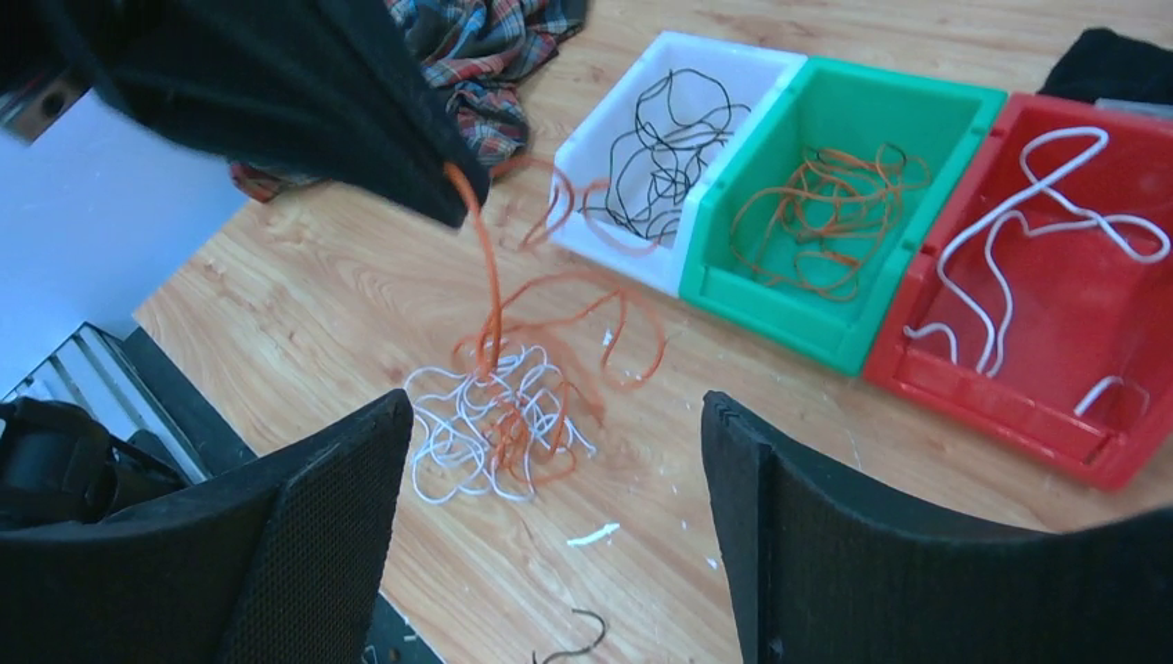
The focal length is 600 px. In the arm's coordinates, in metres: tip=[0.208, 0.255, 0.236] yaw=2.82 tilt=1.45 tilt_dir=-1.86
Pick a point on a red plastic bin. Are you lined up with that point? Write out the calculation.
Red plastic bin: pixel (1089, 332)
Where the gripper would land if lowered vertically: (689, 577)
Error right in the picture ≈ 0.237 m
Error up in the picture ≈ 0.114 m
Picture right, in the arm's axes = (cos(yaw), sin(yaw)) = (cos(2.82), sin(2.82)) = (-0.949, 0.316)
Picture up, in the arm's axes = (-sin(yaw), cos(yaw)) = (-0.316, -0.949)
Move = error right × picture right + error up × picture up = 0.237 × (-0.949, 0.316) + 0.114 × (-0.316, -0.949) = (-0.261, -0.033) m
Goal = tip + move = (0.208, 0.255) + (-0.261, -0.033) = (-0.053, 0.222) m
Length of the move = √((-0.261)² + (-0.033)²) = 0.263 m
Lined up (within 0.02 m)? 0.263 ≥ 0.02, so no
